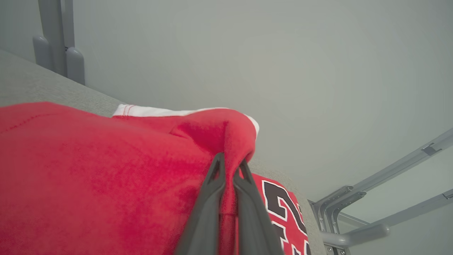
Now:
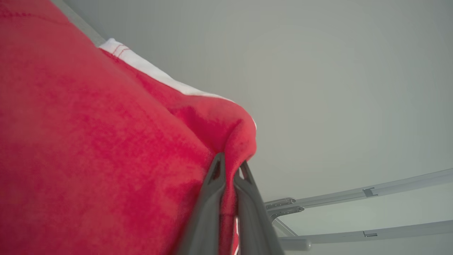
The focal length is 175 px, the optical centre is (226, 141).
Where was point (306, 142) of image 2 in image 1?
[328, 122]
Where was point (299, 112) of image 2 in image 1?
[308, 97]
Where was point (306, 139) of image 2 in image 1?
[326, 119]
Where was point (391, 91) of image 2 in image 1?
[389, 41]
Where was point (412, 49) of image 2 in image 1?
out of view
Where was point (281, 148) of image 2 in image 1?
[306, 136]
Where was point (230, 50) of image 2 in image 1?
[224, 69]
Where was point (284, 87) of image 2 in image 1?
[284, 80]
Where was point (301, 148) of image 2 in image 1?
[326, 129]
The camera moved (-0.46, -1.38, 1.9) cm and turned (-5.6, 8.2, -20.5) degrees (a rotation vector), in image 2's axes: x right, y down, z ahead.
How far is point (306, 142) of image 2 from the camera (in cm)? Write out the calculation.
Match in image 1: (328, 122)
Lens distortion: small
Corrected for the turn = (328, 122) rotated by (5.6, -8.2, 20.5) degrees = (301, 137)
Shift in x = 301 - 306 = -5 px, too small to triangulate
Depth ≈ 47.3 cm
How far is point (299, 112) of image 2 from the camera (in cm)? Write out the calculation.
Match in image 1: (308, 97)
Lens distortion: small
Corrected for the turn = (308, 97) rotated by (5.6, -8.2, 20.5) degrees = (293, 108)
Shift in x = 293 - 299 = -6 px, too small to triangulate
Depth ≈ 43.2 cm
